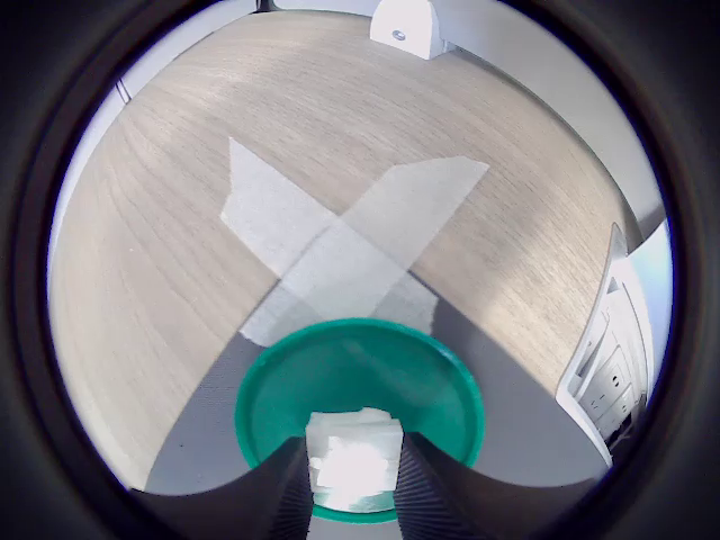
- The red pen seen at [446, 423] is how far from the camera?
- Not in view
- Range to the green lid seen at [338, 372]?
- ~9.9 centimeters
